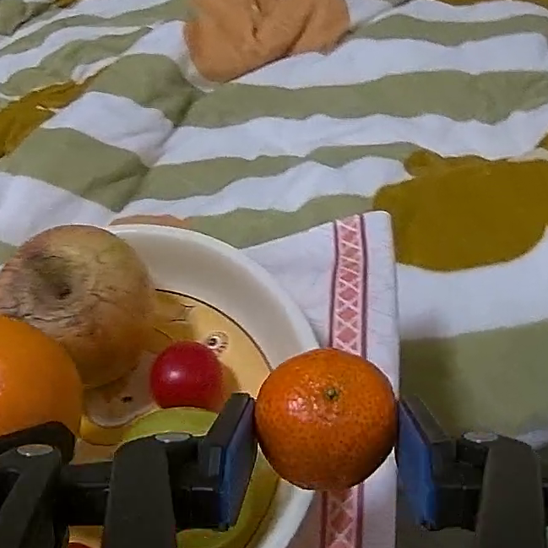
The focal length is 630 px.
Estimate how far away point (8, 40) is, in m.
0.908
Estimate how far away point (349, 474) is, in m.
0.131
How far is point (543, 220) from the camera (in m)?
0.424
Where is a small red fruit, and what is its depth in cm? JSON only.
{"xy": [187, 371], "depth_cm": 24.8}
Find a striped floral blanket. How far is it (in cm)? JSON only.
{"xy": [263, 81], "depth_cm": 75.3}
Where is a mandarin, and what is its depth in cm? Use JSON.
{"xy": [0, 375], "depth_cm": 17.8}
